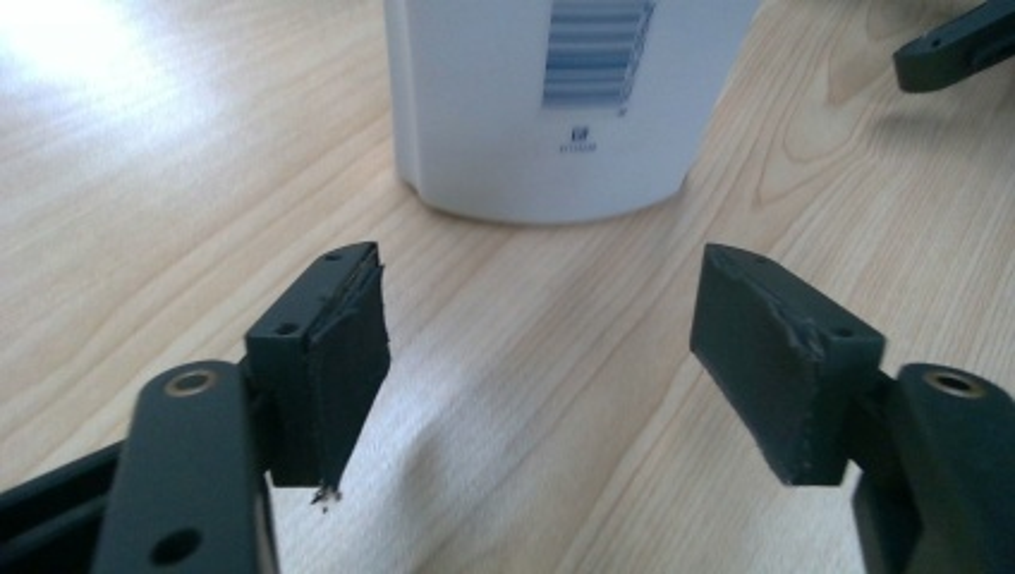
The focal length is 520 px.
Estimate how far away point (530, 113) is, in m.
0.14
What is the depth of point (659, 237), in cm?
17.5
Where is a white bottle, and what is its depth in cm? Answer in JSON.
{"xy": [554, 92], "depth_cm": 13.1}
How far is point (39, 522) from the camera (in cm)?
6.3
